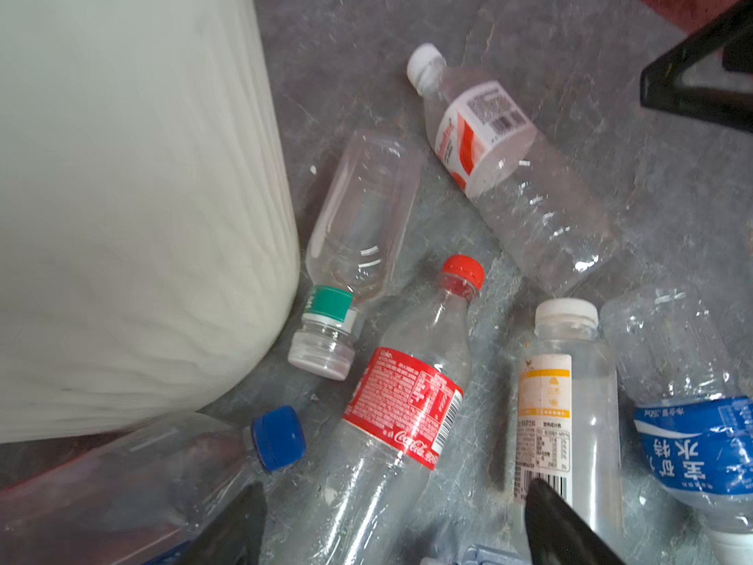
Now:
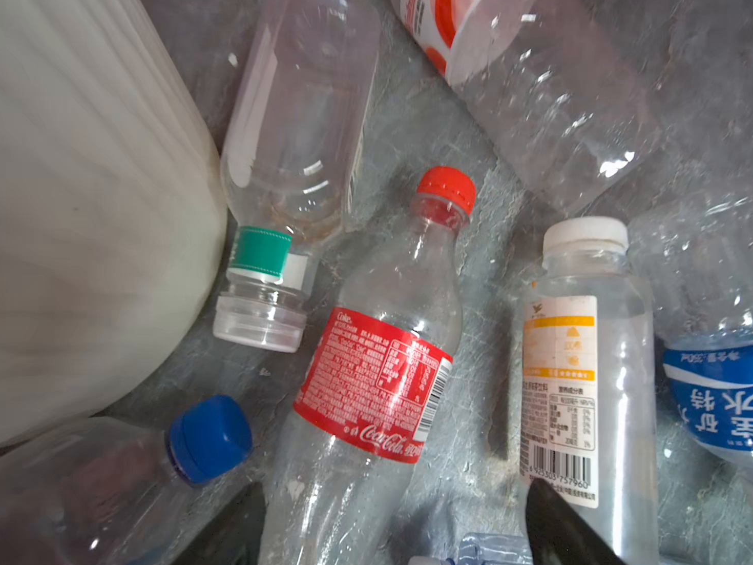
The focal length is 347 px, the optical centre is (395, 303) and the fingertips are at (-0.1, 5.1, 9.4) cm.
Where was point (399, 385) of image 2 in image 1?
[424, 404]
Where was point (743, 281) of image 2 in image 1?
[683, 353]
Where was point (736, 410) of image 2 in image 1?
[685, 456]
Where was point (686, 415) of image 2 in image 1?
[652, 463]
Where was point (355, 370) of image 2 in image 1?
[393, 391]
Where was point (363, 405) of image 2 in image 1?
[398, 415]
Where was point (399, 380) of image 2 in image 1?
[424, 400]
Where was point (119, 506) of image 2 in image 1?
[212, 477]
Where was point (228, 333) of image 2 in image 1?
[300, 358]
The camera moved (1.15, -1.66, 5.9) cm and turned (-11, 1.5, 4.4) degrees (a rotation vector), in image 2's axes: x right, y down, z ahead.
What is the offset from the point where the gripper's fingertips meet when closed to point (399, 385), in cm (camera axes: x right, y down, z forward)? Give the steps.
Match in image 1: (424, 404)
Lens distortion: small
Without the rotation = (424, 404) rotated by (11, -1.5, -4.4) degrees = (419, 333)
Shift in y = 333 - 385 = -52 px
Pixels from centre = 333 - 303 = 30 px
Depth = (focal length * move down - pixels from centre * move ahead) / shift = (347 * (-1.66) - 30 * 5.9) / (-52) = (-576.02 - 177) / (-52) = -753.02 / (-52) = 14.5 cm
Right of the camera: about 0.2 cm
Down from the camera: about 3.2 cm
Offset = (right, down, depth) - fingertips = (0.2, 3.2, 14.5) - (-0.1, 5.1, 9.4) = (0.3, -1.9, 5.1) cm
Between the fingers? no
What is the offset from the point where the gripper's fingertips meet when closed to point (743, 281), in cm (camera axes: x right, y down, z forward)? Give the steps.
Match in image 1: (683, 353)
Lens distortion: small
Without the rotation = (683, 353) rotated by (11, -1.5, -4.4) degrees = (668, 264)
Shift in x = 668 - 743 = -75 px
Pixels from centre = 668 - 395 = 273 px
Depth = (focal length * move right - pixels from centre * move ahead) / shift = (347 * 1.15 - 273 * 5.9) / (-75) = (399.05 - 1610.7) / (-75) = -1211.65 / (-75) = 16.2 cm
Right of the camera: about 16.4 cm
Down from the camera: about -1.0 cm
Offset = (right, down, depth) - fingertips = (16.4, -1.0, 16.2) - (-0.1, 5.1, 9.4) = (16.5, -6.1, 6.8) cm
Between the fingers? no
